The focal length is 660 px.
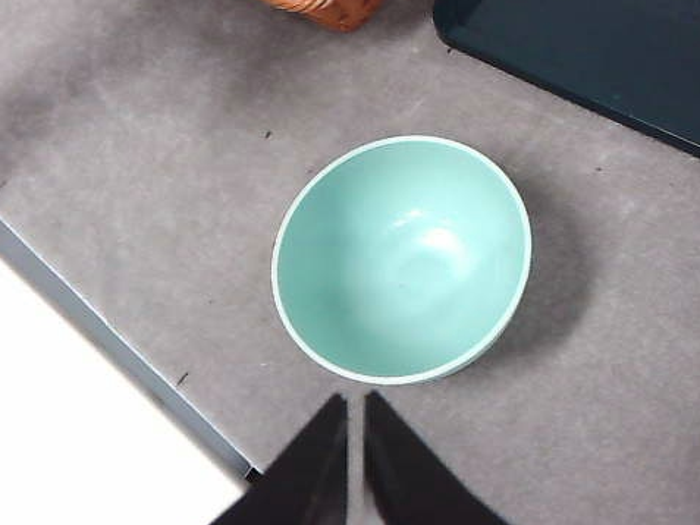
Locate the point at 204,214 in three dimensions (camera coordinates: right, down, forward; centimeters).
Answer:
(-9.0, -3.0, 41.1)

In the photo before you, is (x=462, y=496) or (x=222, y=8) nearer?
(x=462, y=496)

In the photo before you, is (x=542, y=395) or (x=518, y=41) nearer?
(x=542, y=395)

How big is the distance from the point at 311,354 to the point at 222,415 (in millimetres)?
106

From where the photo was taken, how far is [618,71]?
1.159 feet

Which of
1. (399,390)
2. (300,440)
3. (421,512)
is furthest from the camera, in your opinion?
(399,390)

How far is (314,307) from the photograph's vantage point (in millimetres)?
325

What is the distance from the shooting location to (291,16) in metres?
0.449

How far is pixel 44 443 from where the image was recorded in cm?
38.6

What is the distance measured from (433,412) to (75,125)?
0.331 m

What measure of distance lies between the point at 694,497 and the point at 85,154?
414 millimetres

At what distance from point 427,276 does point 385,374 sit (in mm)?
79

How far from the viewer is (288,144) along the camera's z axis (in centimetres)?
41.1

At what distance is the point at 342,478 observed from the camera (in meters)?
0.104

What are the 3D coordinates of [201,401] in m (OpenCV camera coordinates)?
(-0.081, 0.076, 0.365)

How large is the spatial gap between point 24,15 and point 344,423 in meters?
0.559

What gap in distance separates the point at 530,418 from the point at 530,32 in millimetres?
219

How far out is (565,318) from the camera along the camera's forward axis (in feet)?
1.047

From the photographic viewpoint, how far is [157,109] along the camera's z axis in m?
0.457

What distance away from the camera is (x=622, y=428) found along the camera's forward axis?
293 mm

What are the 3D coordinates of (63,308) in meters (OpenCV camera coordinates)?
(-0.183, 0.029, 0.425)

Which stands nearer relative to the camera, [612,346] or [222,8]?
[612,346]

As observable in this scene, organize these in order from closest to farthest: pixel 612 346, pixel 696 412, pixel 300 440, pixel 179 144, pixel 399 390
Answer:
pixel 300 440, pixel 696 412, pixel 612 346, pixel 399 390, pixel 179 144
